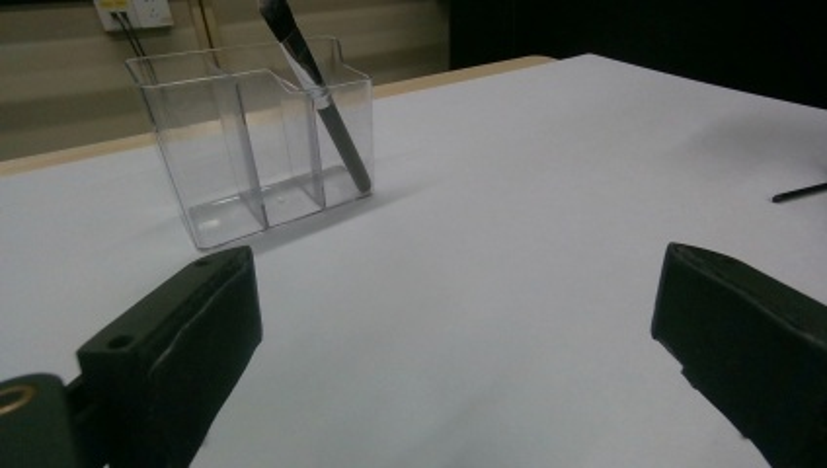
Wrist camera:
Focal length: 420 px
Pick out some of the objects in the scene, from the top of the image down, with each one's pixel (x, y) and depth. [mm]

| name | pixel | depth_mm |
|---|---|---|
| black paintbrush | [289, 43] | 232 |
| clear plastic organizer | [246, 149] | 239 |

